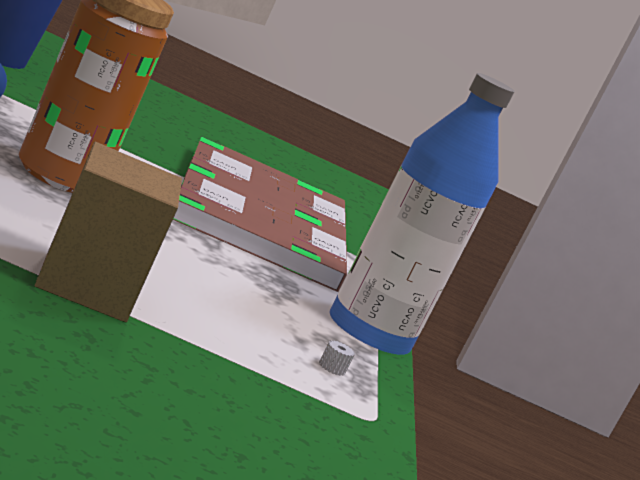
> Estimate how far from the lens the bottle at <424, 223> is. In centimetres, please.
98.8
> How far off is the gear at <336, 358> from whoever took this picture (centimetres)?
93.0
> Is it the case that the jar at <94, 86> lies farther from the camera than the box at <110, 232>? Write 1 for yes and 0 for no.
1
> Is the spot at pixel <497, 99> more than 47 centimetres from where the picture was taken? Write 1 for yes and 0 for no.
1
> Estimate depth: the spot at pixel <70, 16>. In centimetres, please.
504.6
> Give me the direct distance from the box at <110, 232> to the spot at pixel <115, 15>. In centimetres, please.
21.6
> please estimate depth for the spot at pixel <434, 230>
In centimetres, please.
98.9
